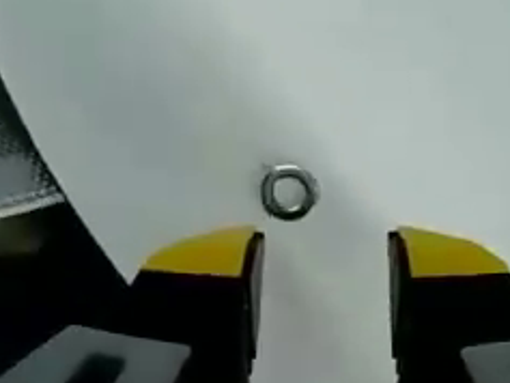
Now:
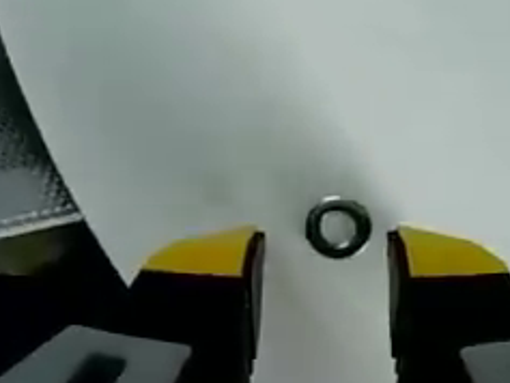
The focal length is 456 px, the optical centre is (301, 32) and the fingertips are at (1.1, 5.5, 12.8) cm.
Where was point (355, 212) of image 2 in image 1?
[306, 181]
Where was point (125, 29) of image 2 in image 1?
[94, 25]
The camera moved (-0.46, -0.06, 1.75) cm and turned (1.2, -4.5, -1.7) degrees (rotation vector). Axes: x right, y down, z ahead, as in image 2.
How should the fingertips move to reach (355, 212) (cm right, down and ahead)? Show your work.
In image 1: (306, 181)
Lens distortion: too large to triangulate
Depth ≈ 13.1 cm
Right of the camera ≈ 1.7 cm
Down from the camera ≈ 5.5 cm
From the fingertips = (right, down, depth) - fingertips = (1.7, 5.5, 13.1) - (1.1, 5.5, 12.8) = (0.6, 0.0, 0.3) cm
Between the fingers? yes
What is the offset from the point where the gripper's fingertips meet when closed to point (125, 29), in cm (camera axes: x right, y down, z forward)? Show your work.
In image 1: (94, 25)
Lens distortion: too large to triangulate
Depth ≈ 15.3 cm
Right of the camera ≈ -6.2 cm
Down from the camera ≈ -0.1 cm
From the fingertips = (right, down, depth) - fingertips = (-6.2, -0.1, 15.3) - (1.1, 5.5, 12.8) = (-7.3, -5.6, 2.5) cm
Between the fingers? no
